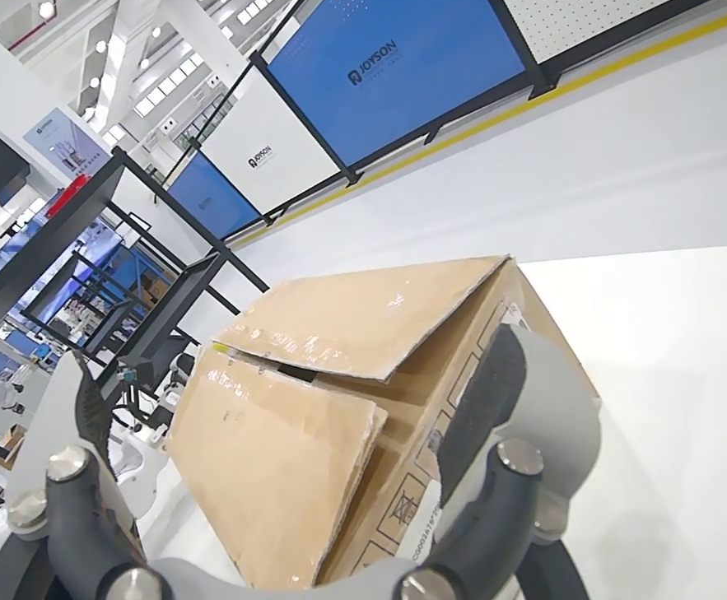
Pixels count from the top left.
How much distance separates the camera from the surface at <580, 156>?
=> 161 centimetres
Which of the two, the surface at <716, 201> or the surface at <390, 62>, is further from the camera?
=> the surface at <390, 62>
Which one's further back, the surface at <709, 202> or the surface at <311, 29>?
=> the surface at <311, 29>
Is the surface at <513, 44> or the surface at <441, 402> the nearer one?
=> the surface at <441, 402>
Please compute the straight-line distance between the surface at <441, 402> and the surface at <580, 156>.
=> 169 centimetres
